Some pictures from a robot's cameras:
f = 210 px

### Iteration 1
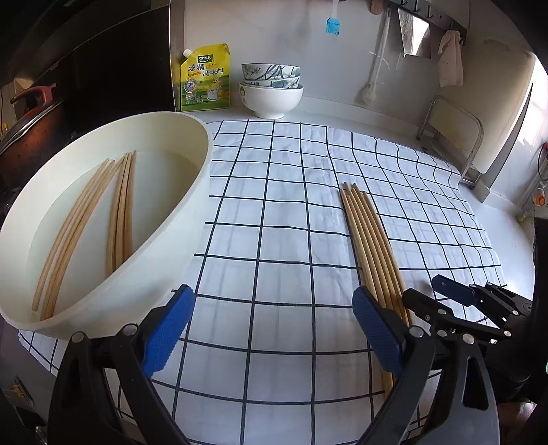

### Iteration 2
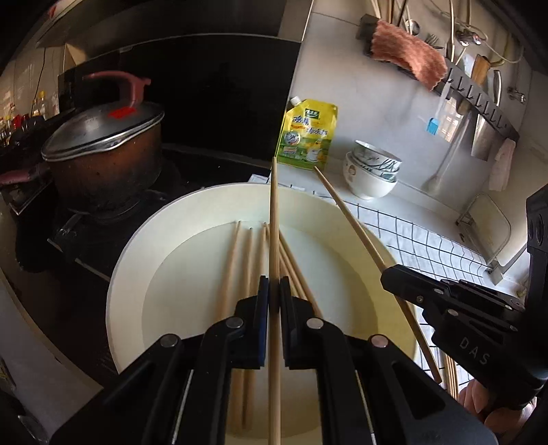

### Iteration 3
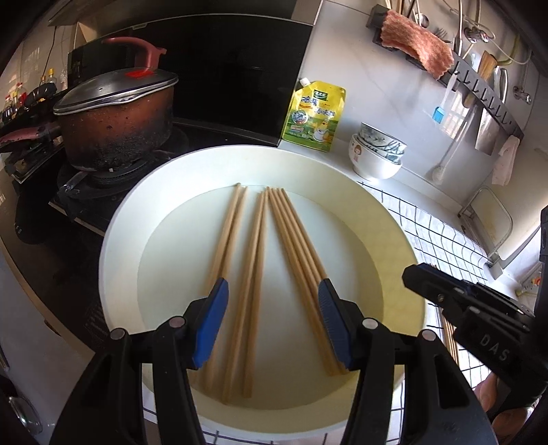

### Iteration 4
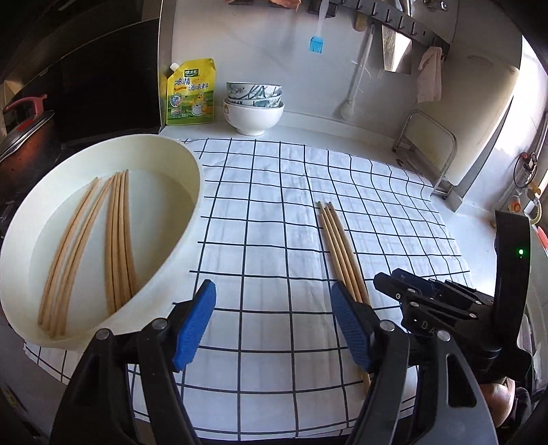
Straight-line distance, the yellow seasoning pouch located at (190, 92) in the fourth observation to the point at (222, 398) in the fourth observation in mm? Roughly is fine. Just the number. 573
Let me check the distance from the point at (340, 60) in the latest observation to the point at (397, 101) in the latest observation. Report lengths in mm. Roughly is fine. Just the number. 200
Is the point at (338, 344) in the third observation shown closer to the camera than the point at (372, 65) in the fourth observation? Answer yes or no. yes
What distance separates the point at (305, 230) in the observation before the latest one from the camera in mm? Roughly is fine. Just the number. 242
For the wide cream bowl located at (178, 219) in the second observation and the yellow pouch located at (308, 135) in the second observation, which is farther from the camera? yellow pouch
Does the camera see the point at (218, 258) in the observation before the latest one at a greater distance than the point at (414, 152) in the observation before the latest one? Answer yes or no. no
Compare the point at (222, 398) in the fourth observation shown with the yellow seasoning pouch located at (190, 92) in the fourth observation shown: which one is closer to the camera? point at (222, 398) in the fourth observation shown
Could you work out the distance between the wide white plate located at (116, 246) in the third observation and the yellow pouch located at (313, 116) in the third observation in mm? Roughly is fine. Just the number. 483
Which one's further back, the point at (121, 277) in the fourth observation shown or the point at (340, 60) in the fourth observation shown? point at (340, 60) in the fourth observation shown
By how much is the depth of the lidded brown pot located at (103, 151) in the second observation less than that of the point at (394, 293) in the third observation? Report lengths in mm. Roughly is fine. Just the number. 44
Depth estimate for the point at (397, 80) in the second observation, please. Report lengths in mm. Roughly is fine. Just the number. 339
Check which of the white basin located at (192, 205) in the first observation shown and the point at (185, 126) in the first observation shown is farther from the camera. point at (185, 126) in the first observation shown
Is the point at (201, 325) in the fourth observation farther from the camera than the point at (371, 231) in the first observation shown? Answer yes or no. no
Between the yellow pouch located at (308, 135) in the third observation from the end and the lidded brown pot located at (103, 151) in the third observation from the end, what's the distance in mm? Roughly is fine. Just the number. 429
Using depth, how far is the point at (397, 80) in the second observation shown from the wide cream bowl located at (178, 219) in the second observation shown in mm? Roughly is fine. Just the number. 543
